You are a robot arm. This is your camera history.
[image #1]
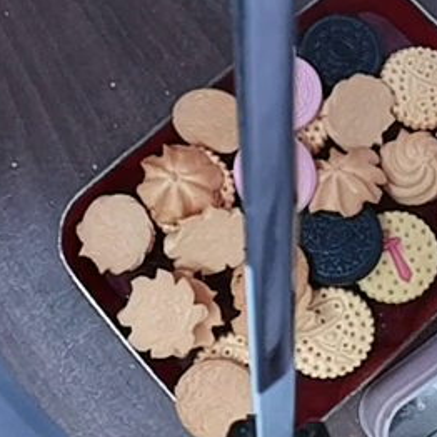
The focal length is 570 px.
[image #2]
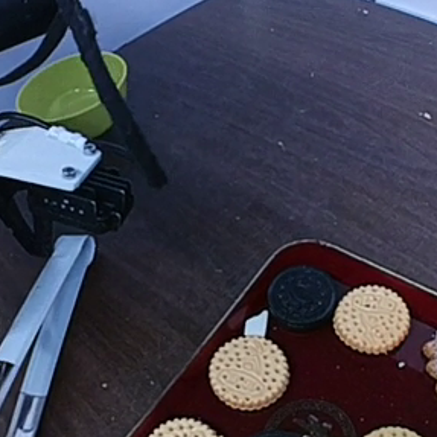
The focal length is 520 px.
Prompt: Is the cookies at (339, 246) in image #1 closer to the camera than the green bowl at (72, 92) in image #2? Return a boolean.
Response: true

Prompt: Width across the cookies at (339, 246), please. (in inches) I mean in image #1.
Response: 1.5

